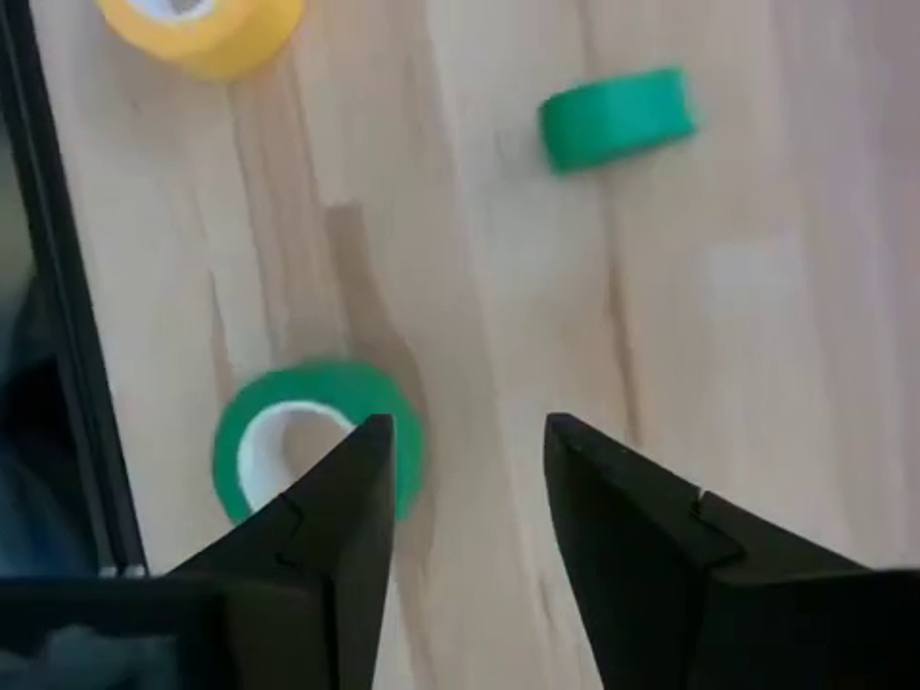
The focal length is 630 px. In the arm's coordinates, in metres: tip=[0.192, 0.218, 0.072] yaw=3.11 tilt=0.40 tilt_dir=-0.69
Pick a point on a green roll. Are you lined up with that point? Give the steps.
Green roll: at (621, 115)
Spot straight below the gripper: (546, 376)
Gap right in the image ≈ 0.019 m
Gap up in the image ≈ 0.070 m
Image right, in the arm's axes = (cos(yaw), sin(yaw)) = (cos(3.11), sin(3.11)) = (-1.000, 0.032)
Image up, in the arm's axes = (-sin(yaw), cos(yaw)) = (-0.032, -1.000)
Move = gap right * image right + gap up * image up = 0.019 * (-1.000, 0.032) + 0.070 * (-0.032, -1.000) = (-0.021, -0.069) m
Target = tip + move = (0.192, 0.218) + (-0.021, -0.069) = (0.171, 0.149) m
Distance to move = sqrt((-0.021)^2 + (-0.069)^2) = 0.072 m
Lined up (within 0.02 m)? 0.072 >= 0.02, so no
